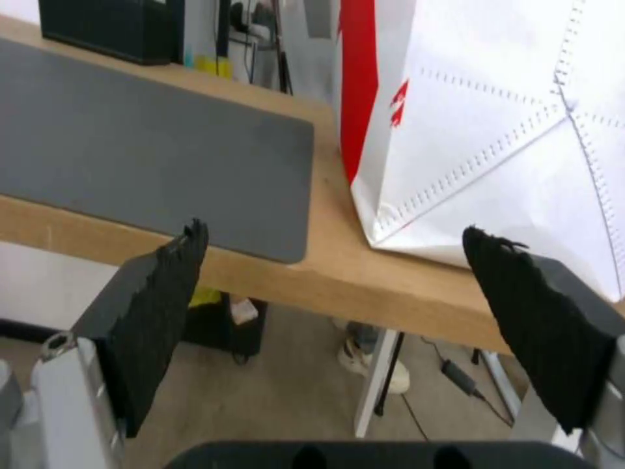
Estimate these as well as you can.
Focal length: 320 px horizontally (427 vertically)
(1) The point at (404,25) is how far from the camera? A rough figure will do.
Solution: Its depth is about 0.20 meters.
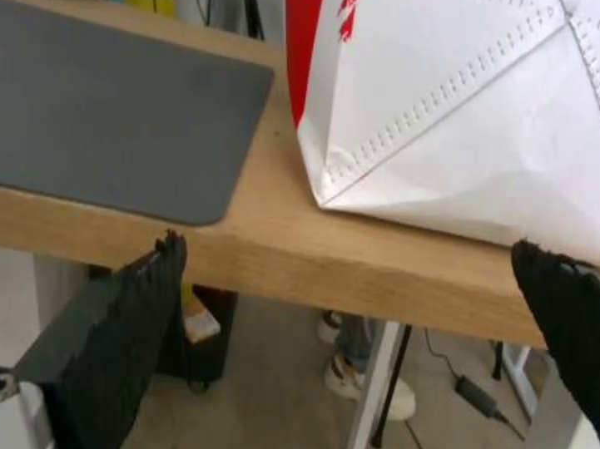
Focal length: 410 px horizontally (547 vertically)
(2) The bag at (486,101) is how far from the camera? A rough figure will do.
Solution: Its depth is about 0.20 meters.
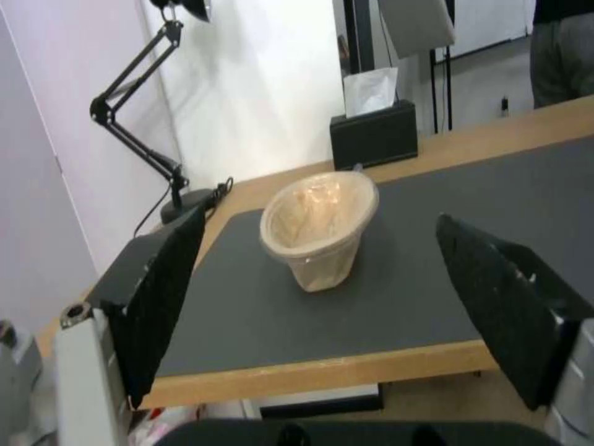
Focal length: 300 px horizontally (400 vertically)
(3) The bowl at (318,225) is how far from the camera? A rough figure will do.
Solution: Its depth is about 0.46 meters.
